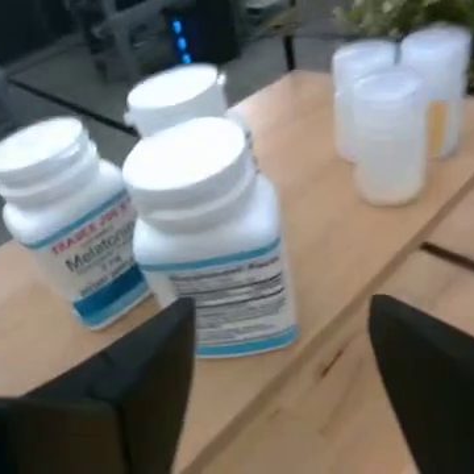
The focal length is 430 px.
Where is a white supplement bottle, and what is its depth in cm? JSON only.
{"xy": [70, 215], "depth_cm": 16.3}
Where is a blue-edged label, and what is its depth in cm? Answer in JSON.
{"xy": [236, 283], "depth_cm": 15.6}
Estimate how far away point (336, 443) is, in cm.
28.1
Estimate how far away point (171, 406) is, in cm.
8.3
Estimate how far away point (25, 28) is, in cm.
386.0
